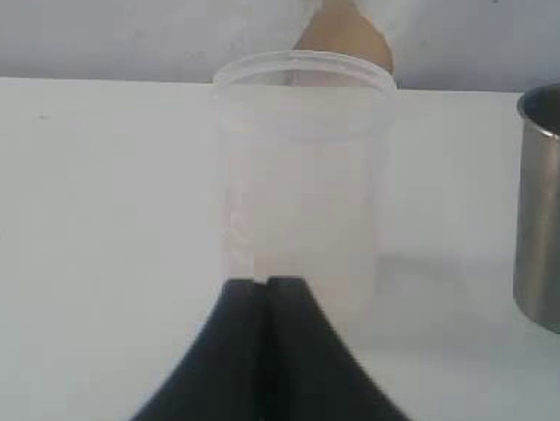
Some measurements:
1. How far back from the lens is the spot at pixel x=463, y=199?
0.547 metres
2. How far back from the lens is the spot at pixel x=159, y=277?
0.457 metres
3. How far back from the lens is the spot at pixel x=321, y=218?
0.388 metres
